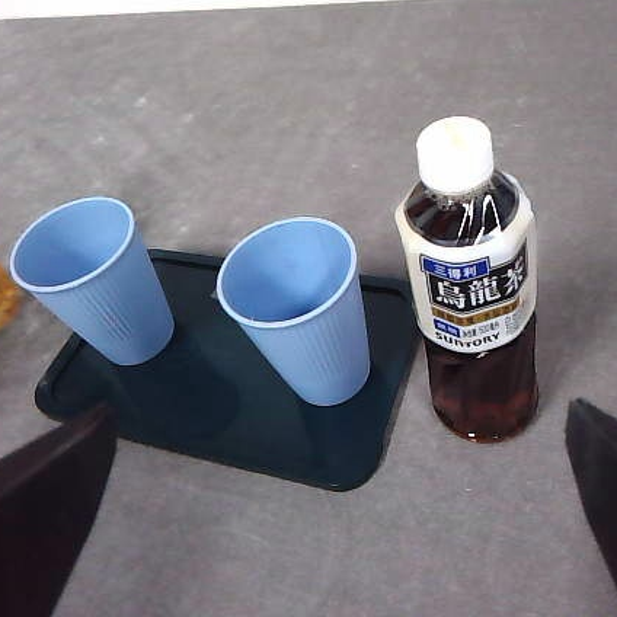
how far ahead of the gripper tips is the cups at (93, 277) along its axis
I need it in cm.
27.2 centimetres
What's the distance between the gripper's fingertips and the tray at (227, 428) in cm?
32.9 centimetres
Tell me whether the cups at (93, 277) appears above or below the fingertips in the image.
Above
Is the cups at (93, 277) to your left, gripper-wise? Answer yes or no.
Yes
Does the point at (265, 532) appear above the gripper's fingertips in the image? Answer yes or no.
No
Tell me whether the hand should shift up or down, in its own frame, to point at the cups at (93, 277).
Down
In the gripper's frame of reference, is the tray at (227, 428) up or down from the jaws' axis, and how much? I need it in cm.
18.6 centimetres down
